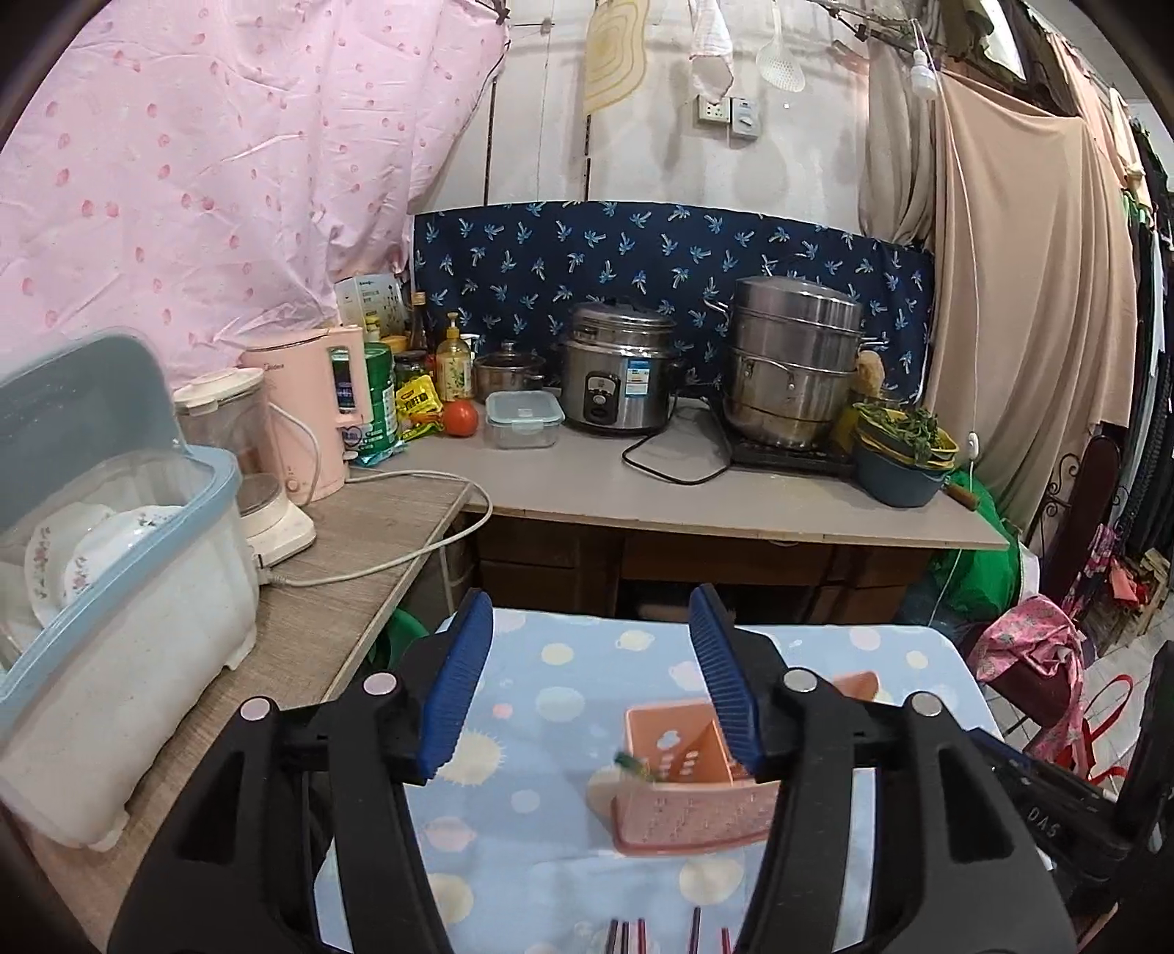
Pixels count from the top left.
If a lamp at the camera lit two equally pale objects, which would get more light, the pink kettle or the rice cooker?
the pink kettle

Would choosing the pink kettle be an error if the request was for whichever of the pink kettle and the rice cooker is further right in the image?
yes

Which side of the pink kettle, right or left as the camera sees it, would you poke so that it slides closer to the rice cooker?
left

